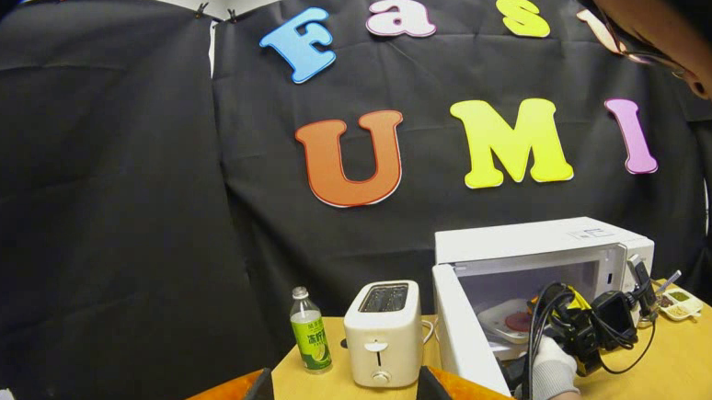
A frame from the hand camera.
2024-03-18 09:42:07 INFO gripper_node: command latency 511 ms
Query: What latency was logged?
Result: The logged command latency was 511 ms.
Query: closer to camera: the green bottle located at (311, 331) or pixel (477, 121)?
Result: the green bottle located at (311, 331)
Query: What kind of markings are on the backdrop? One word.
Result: Letters
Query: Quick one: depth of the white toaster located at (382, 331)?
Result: 40.1 cm
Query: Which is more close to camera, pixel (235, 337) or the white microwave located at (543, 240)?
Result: the white microwave located at (543, 240)
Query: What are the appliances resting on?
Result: They are resting on a light wood-colored table.
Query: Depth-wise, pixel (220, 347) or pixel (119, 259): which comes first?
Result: pixel (119, 259)
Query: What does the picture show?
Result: A gloved hand with a handheld device reaches into an open white microwave beside a toaster and a bottle, with colorful letters on a black backdrop behind.
